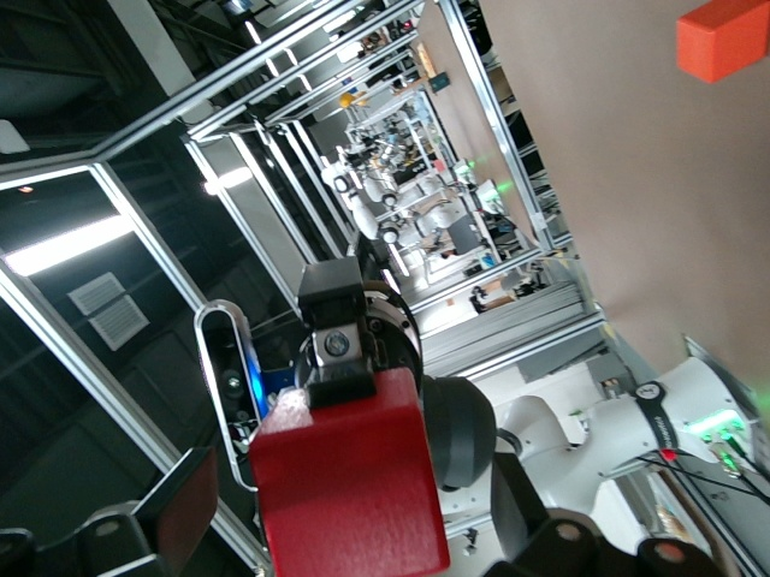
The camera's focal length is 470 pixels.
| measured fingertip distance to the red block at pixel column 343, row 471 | 1.8 cm. |
